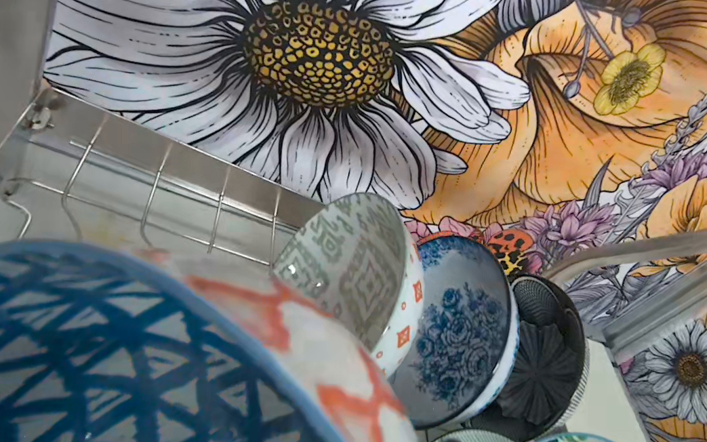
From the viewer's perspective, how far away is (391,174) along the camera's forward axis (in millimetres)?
411

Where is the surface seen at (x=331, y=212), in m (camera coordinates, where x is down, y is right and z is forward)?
(-0.005, -0.012, 0.292)

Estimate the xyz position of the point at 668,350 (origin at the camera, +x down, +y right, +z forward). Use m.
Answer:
(0.171, 0.444, 0.585)

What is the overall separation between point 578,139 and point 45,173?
39.1 cm

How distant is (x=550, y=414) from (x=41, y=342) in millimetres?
288

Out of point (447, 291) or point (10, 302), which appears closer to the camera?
point (10, 302)

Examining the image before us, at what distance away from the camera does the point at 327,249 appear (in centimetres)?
30.2

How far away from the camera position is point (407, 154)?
397mm

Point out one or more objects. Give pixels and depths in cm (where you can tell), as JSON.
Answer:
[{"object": "red lattice bowl", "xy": [318, 333]}, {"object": "blue floral bowl", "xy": [459, 333], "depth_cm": 31.9}, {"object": "grey patterned bowl", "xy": [352, 270], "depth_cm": 29.9}, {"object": "blue lattice bowl", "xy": [99, 411], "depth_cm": 12.4}, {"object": "dark bowl", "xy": [547, 361], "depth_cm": 33.4}]

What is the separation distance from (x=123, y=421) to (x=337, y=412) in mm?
86

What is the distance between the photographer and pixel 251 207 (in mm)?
327

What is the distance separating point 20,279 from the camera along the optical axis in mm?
91

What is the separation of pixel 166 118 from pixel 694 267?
0.637m

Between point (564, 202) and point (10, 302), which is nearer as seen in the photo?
point (10, 302)

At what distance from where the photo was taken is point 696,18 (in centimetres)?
31.6

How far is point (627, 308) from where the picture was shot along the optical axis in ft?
2.007

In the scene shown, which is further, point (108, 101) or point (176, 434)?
point (108, 101)

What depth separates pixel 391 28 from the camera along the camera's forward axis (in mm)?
316
